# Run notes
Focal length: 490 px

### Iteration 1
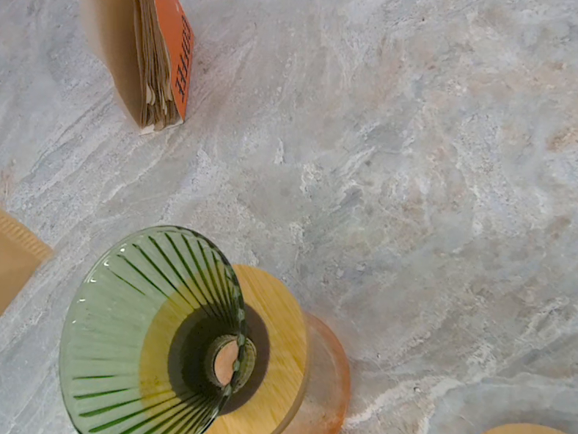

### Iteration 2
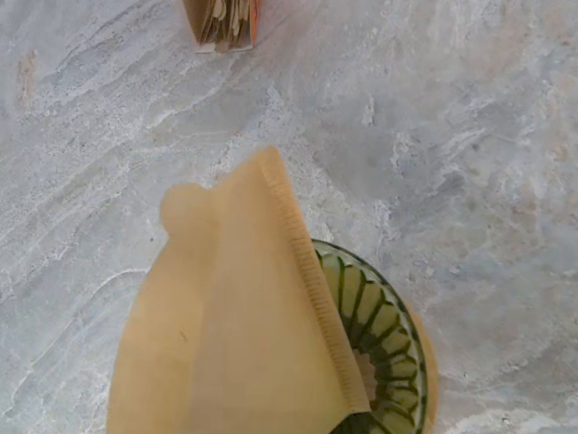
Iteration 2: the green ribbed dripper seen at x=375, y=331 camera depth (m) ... 0.173
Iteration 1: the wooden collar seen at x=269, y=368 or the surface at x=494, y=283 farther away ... surface at x=494, y=283
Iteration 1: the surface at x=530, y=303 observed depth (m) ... 0.311
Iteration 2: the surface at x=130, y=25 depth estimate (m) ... 0.467
